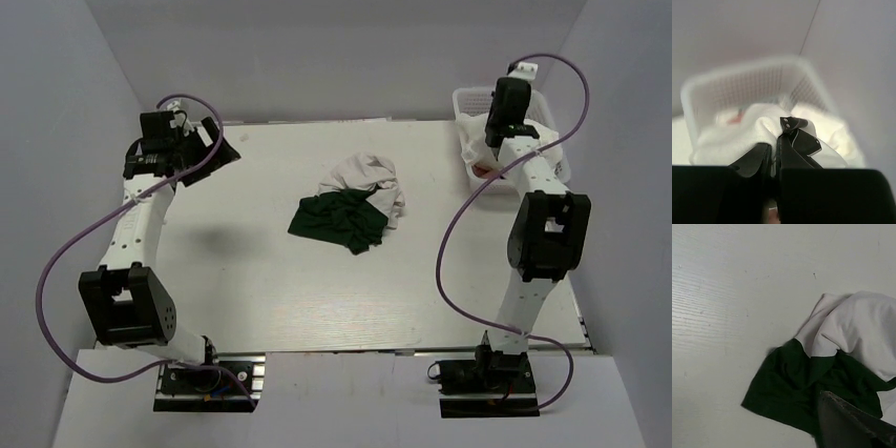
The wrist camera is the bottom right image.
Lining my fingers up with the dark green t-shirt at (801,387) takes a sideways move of 8.0 cm right.
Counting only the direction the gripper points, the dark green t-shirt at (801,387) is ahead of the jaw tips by 15.3 cm.
